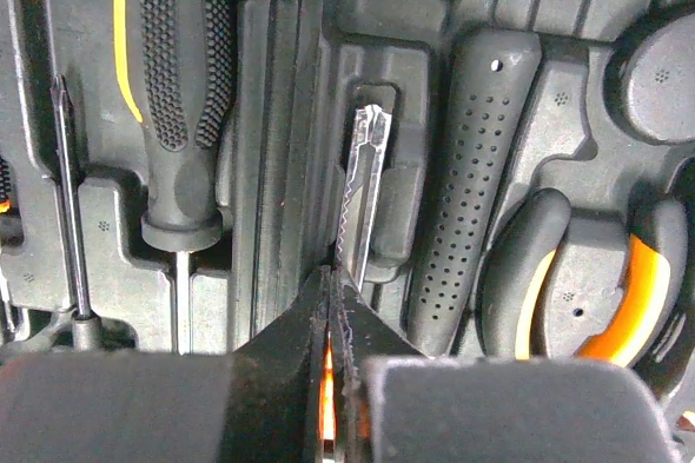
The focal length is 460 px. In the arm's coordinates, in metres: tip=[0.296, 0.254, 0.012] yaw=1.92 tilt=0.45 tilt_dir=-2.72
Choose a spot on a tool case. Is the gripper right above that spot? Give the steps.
Tool case: pixel (531, 61)
Spot straight below the gripper: (330, 278)
Gap right in the image ≈ 0.053 m
Gap up in the image ≈ 0.067 m
Image right, in the arm's axes = (cos(yaw), sin(yaw)) = (cos(1.92), sin(1.92)) = (-0.342, 0.940)
Image up, in the arm's axes = (-sin(yaw), cos(yaw)) = (-0.940, -0.342)
Move = gap right × image right + gap up × image up = 0.053 × (-0.342, 0.940) + 0.067 × (-0.940, -0.342) = (-0.081, 0.027) m
Goal = tip + move = (0.296, 0.254) + (-0.081, 0.027) = (0.215, 0.281) m
Length of the move = √((-0.081)² + 0.027²) = 0.085 m
Lined up (within 0.02 m)? 0.085 ≥ 0.02, so no
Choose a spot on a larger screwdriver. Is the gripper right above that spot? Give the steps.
Larger screwdriver: pixel (172, 2)
Spot straight below the gripper: (330, 278)
Gap right in the image ≈ -0.034 m
Gap up in the image ≈ 0.081 m
Image right, in the arm's axes = (cos(yaw), sin(yaw)) = (cos(1.92), sin(1.92)) = (-0.342, 0.940)
Image up, in the arm's axes = (-sin(yaw), cos(yaw)) = (-0.940, -0.342)
Move = gap right × image right + gap up × image up = -0.034 × (-0.342, 0.940) + 0.081 × (-0.940, -0.342) = (-0.065, -0.060) m
Goal = tip + move = (0.296, 0.254) + (-0.065, -0.060) = (0.231, 0.194) m
Length of the move = √((-0.065)² + (-0.060)²) = 0.088 m
Lined up (within 0.02 m)? 0.088 ≥ 0.02, so no
